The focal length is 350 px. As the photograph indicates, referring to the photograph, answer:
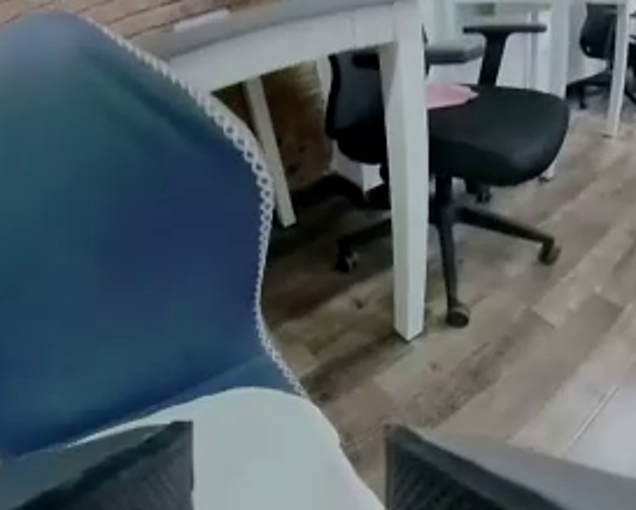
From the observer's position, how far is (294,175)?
4.519ft

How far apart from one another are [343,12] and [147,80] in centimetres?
28.1

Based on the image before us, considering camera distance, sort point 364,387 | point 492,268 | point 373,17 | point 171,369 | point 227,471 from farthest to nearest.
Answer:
point 492,268 > point 364,387 > point 373,17 > point 171,369 > point 227,471

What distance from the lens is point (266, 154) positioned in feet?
4.12

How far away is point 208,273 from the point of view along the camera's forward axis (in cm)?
31.4

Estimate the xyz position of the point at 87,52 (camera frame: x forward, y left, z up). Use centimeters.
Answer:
(23.7, 19.1, 17.3)

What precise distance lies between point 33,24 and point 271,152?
1.06 meters

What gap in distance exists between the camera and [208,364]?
1.182 feet

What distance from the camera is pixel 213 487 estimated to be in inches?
10.72

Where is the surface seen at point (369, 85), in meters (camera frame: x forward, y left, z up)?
(0.876, -0.140, 0.447)

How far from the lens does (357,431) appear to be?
0.72 m

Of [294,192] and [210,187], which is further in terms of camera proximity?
[294,192]

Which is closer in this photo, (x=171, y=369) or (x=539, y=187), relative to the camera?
(x=171, y=369)

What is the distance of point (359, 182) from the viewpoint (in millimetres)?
1372

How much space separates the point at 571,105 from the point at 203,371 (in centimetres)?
268.2

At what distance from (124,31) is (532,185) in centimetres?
158.0

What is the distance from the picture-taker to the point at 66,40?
0.23 meters

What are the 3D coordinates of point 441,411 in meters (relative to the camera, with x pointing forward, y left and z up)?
(0.723, -0.275, -0.341)

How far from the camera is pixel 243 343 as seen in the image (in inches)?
14.62

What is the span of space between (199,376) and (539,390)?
741 millimetres

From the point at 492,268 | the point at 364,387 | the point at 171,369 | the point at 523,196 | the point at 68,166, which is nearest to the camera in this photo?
the point at 68,166

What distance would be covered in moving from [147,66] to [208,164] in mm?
96

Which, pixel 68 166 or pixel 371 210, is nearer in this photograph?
pixel 68 166
